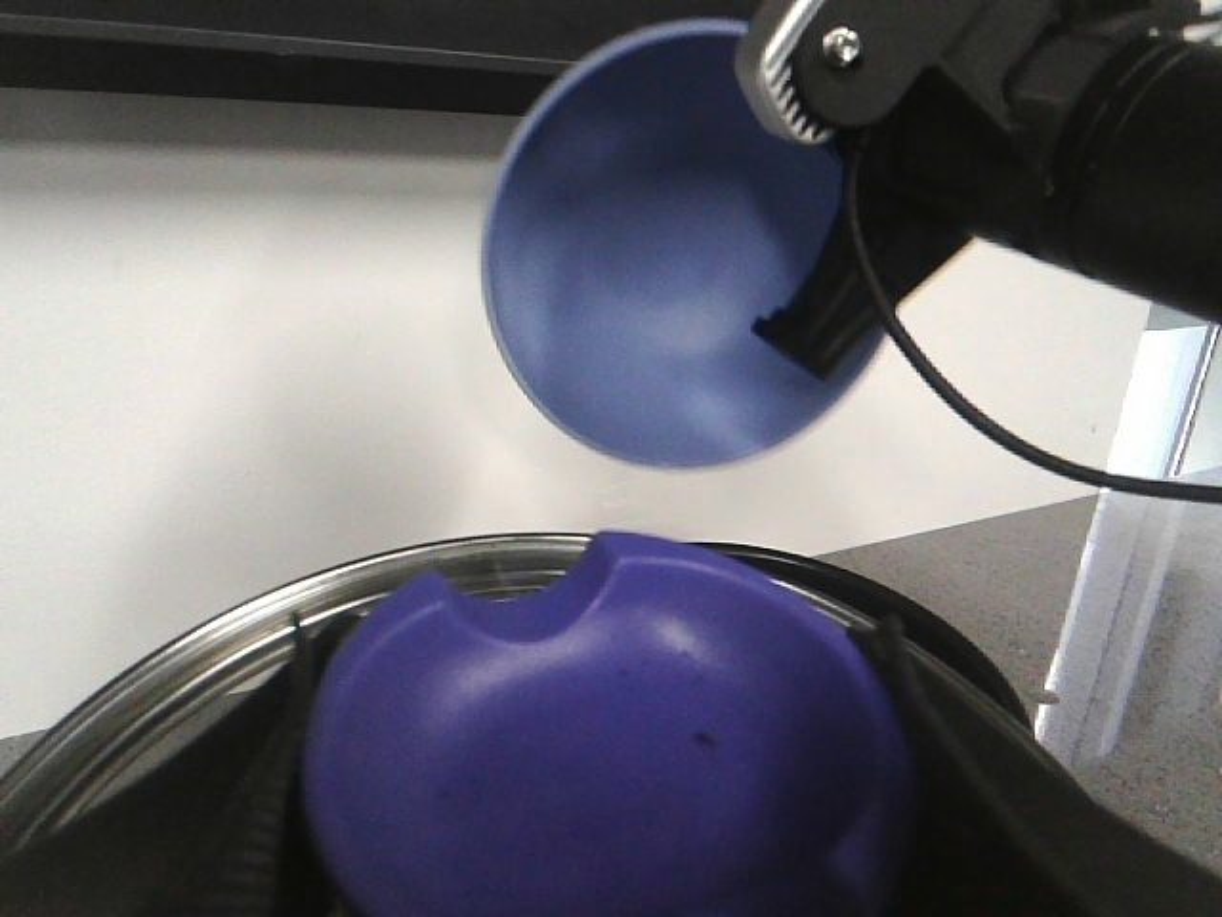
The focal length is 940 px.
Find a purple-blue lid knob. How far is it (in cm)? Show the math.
Pixel: (652, 736)
Edges: (312, 725), (898, 725)
Apparent size = 898 - 312 = 586 px
Real size ≈ 5.3 cm
Depth = focal length × real size / apparent size = 940 × 5.3 / 586 = 8.5 cm
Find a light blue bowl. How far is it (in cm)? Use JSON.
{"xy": [655, 224], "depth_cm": 33.4}
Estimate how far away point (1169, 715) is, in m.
0.533
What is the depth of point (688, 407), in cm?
33.5
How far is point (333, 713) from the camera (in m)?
0.084
